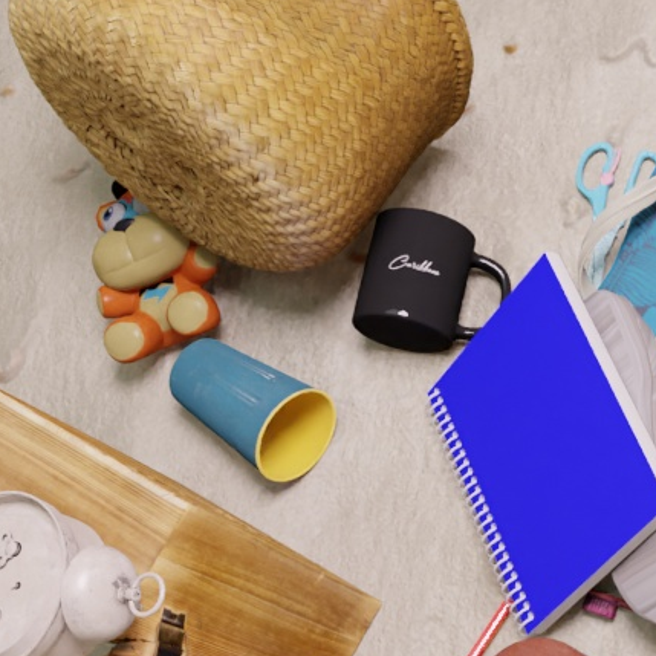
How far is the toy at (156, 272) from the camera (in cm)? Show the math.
Opposite edges: (119, 183), (120, 363)
Physical span ≈ 14.8 cm
Span in the image = √((120 - 119)² + (363 - 183)²) = 180 px
Focal length ≈ 1400 px
Distance = focal length · physical span / span in the image = 1400 · 14.8 / 180 = 115.1 cm
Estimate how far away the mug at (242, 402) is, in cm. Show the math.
Opposite edges: (170, 372), (326, 450)
Physical span ≈ 13.5 cm
Span in the image = √((326 - 170)² + (450 - 372)²) = 174 px
Distance = focal length · physical span / span in the image = 1400 · 13.5 / 174 = 108.6 cm
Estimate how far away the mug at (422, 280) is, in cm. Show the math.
Opposite edges: (359, 284), (511, 284)
Physical span ≈ 11.6 cm
Span in the image = 511 - 359 = 152 px
Distance = focal length · physical span / span in the image = 1400 · 11.6 / 152 = 106.8 cm
